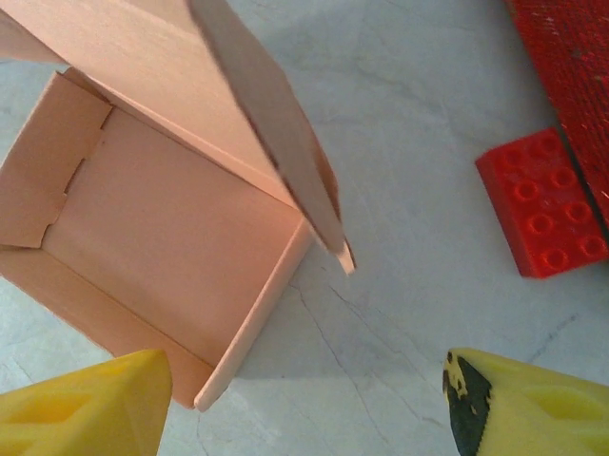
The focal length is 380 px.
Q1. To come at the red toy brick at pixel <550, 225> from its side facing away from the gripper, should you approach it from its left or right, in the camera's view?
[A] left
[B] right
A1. B

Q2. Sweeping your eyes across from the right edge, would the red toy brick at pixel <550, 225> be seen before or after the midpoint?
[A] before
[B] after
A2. A

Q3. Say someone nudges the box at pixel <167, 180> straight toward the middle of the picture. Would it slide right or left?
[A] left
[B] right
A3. B

